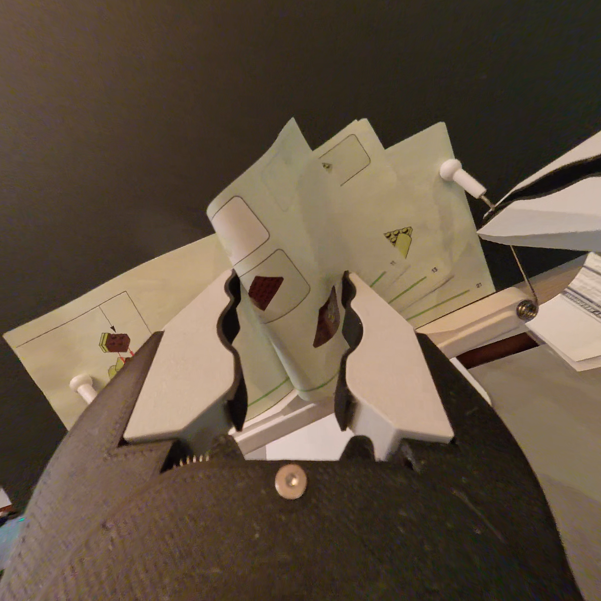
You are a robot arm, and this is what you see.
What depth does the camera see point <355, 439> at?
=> I'd estimate 62 millimetres.
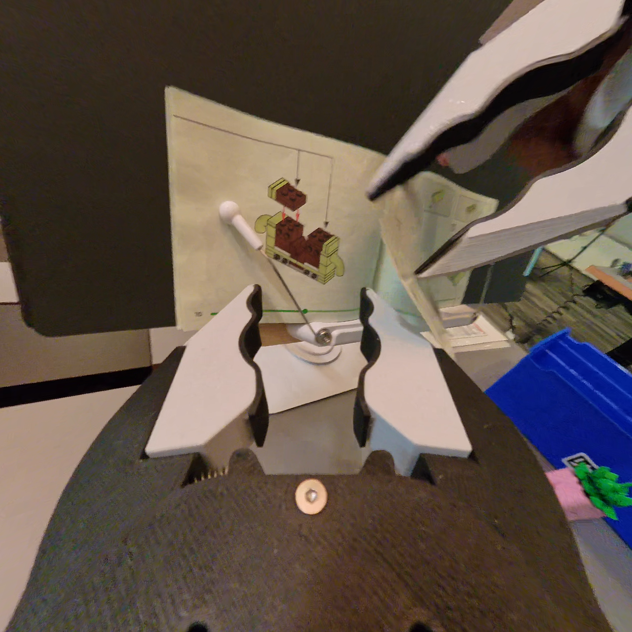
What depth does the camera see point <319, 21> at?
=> I'd estimate 115 millimetres.
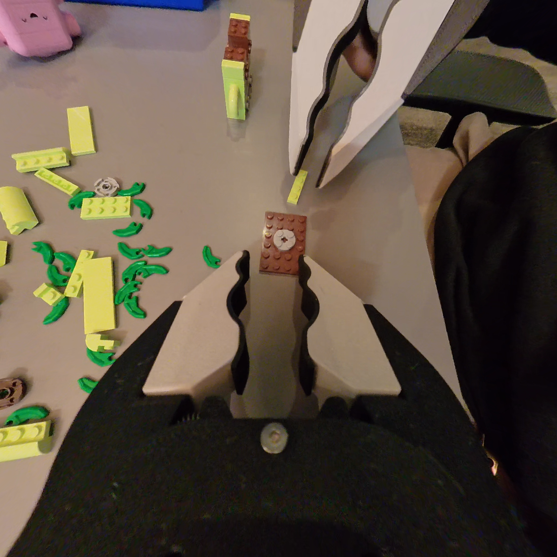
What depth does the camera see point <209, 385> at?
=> I'd estimate 65 millimetres.
